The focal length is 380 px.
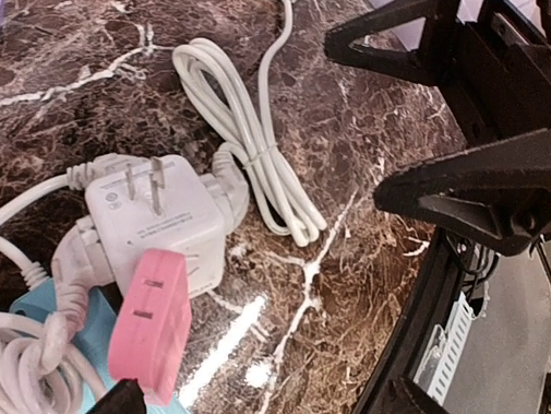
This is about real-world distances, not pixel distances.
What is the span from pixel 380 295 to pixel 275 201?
0.490ft

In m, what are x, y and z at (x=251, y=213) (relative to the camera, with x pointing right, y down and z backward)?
(-0.018, 0.005, -0.278)

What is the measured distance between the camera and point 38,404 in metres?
0.103

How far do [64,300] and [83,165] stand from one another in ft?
0.287

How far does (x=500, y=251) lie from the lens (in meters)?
0.143

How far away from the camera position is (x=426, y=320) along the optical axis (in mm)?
369

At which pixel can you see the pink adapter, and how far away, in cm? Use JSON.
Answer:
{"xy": [148, 316], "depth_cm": 12.0}

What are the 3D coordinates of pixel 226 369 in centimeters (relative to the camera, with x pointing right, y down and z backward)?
(-3.2, 10.8, -23.2)

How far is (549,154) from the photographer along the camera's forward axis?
0.102 metres

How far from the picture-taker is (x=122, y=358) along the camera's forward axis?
111mm

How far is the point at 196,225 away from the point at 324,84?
0.266 metres

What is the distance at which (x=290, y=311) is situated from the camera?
0.274 metres

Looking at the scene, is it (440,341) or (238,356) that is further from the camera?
(440,341)

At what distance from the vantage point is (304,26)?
1.268 ft

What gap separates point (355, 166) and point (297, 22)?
0.568 feet

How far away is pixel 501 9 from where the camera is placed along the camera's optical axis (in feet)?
0.497

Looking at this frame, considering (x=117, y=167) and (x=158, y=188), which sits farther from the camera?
(x=117, y=167)

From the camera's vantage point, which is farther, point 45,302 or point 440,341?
point 440,341
